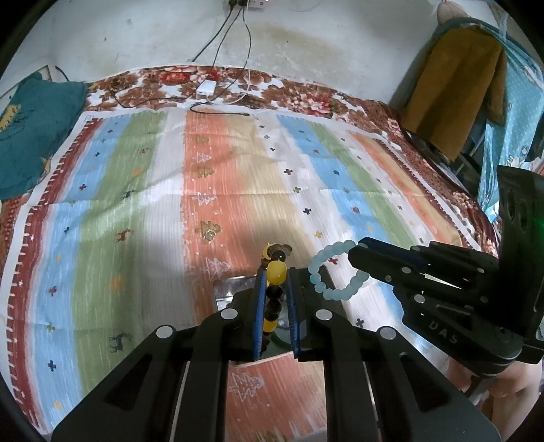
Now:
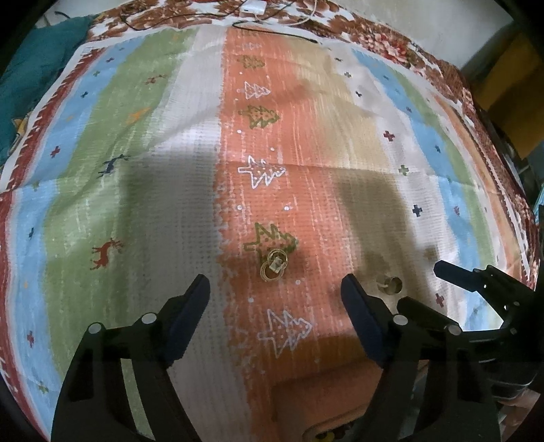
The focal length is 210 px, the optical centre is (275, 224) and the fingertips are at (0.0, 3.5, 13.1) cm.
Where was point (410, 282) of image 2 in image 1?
[300, 248]
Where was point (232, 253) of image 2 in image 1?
[189, 233]
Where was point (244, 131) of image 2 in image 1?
[195, 179]
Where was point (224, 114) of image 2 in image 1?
[185, 171]
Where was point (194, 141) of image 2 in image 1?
[170, 185]
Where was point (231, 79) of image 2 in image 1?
[188, 151]
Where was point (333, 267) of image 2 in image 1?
[241, 239]
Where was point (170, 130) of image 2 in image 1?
[158, 179]
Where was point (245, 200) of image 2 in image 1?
[195, 210]
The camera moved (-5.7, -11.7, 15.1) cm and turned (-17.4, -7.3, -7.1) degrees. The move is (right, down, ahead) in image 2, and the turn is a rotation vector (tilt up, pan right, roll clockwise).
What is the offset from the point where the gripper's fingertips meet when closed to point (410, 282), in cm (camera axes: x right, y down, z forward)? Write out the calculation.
Same point in image 1: (300, 248)
Lens distortion: too large to triangulate
Estimated depth ≈ 18.6 cm
Right of the camera ≈ 14.6 cm
Down from the camera ≈ 6.2 cm
Offset = (right, down, depth) - fingertips = (14.6, 6.2, 18.6) - (0.0, 3.5, 13.1) = (14.6, 2.7, 5.5) cm
Would closing now pinch that exact spot? no
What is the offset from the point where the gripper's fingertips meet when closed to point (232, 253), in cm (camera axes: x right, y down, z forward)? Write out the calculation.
Same point in image 1: (189, 233)
Lens distortion: small
Without the rotation = (189, 233) rotated by (17.4, 7.3, 7.1) degrees = (220, 160)
Disparity in y = 160 - 253 = -93 px
Pixels from centre = 160 - 224 = -64 px
Depth = (focal length × move down - pixels from centre × move ahead) / disparity = (210 × (-11.7) - (-64) × 15.1) / (-93) = (-2457 - (-966.4)) / (-93) = -1490.6 / (-93) = 16.0 cm
Right of the camera ≈ -3.4 cm
Down from the camera ≈ 2.3 cm
Offset = (right, down, depth) - fingertips = (-3.4, 2.3, 16.0) - (0.0, 3.5, 13.1) = (-3.4, -1.2, 2.9) cm
Would closing now pinch that exact spot? no
